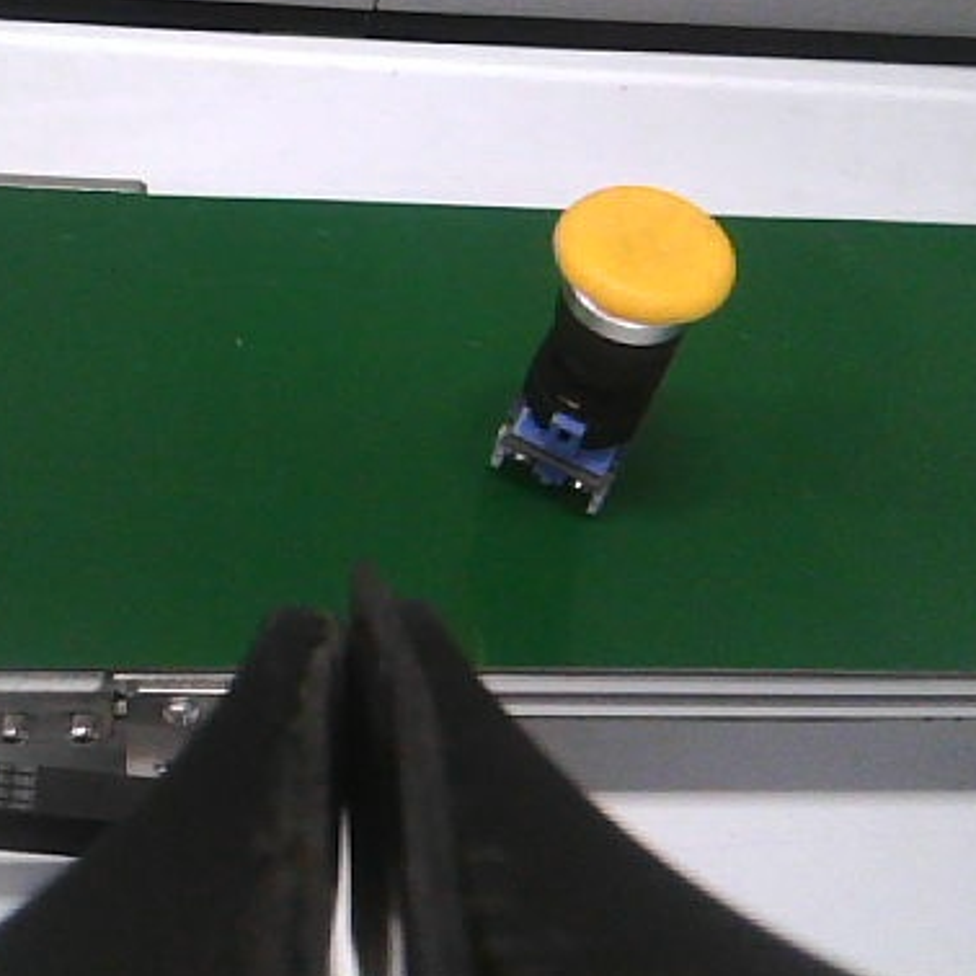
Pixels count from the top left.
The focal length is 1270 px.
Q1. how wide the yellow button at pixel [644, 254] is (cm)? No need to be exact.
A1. Just about 4 cm.

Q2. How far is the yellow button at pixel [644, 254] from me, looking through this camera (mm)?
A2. I'd estimate 266 mm.

